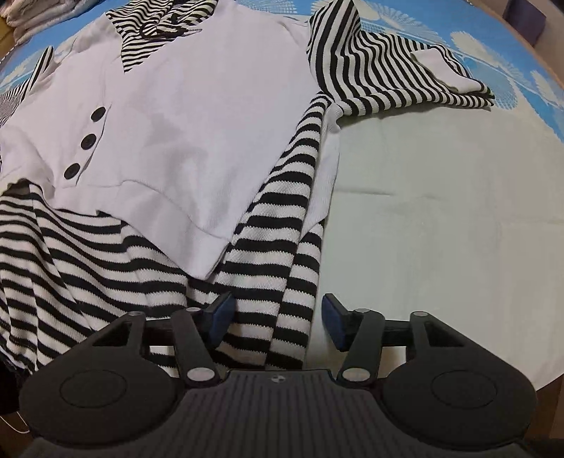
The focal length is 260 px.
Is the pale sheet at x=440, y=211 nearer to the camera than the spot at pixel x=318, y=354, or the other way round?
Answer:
spot at pixel x=318, y=354
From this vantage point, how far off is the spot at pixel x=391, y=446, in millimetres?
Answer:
34
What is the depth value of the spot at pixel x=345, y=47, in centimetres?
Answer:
25.4
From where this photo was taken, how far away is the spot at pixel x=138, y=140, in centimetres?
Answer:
21.7
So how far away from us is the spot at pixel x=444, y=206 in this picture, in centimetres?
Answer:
20.6
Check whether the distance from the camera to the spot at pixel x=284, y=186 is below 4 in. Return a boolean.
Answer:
False
